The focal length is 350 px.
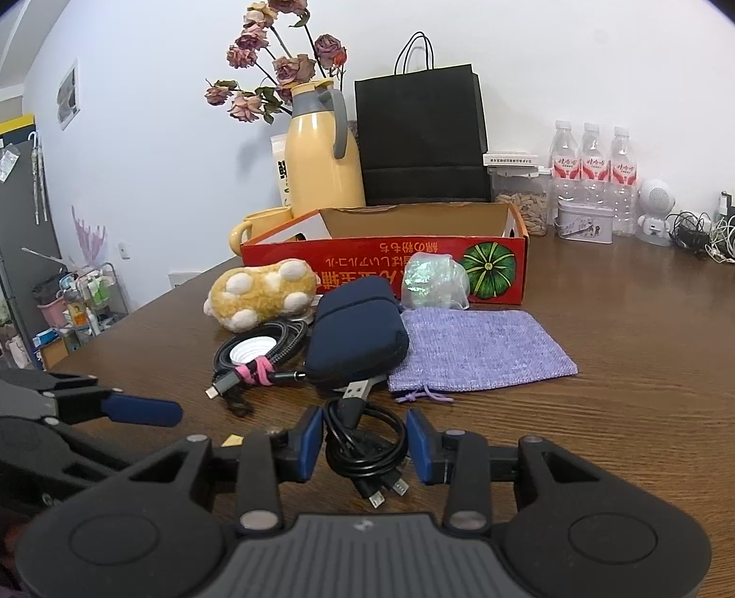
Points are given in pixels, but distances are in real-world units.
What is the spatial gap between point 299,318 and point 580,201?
59.5 cm

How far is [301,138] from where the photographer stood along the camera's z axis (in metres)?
0.58

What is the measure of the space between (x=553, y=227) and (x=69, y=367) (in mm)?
851

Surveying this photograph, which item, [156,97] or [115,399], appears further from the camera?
[156,97]

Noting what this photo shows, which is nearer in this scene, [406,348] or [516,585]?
[516,585]

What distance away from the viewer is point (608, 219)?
0.52m

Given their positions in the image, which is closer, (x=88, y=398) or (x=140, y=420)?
(x=88, y=398)

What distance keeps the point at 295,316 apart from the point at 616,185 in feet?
2.12

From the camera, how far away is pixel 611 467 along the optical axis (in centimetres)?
14.7

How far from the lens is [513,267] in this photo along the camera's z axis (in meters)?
0.33

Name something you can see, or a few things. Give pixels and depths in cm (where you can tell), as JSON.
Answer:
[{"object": "crinkled shiny wrapper", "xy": [434, 281], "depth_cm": 30.2}, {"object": "shallow red cardboard box", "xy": [388, 265], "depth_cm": 36.7}, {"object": "flat woven lilac bag", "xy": [479, 353], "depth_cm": 25.6}, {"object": "black cable", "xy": [365, 446]}, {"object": "table", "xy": [651, 394], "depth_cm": 19.0}]

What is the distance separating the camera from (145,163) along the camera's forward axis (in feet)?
3.78

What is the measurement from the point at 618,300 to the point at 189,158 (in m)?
1.25

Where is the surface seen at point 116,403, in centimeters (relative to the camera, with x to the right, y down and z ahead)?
(-15.7, 6.1, 17.5)

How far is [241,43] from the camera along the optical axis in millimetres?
534

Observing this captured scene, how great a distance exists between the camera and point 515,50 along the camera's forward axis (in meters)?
0.57

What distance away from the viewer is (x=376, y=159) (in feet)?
2.28

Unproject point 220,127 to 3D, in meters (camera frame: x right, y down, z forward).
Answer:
(-0.453, -0.546, 0.950)
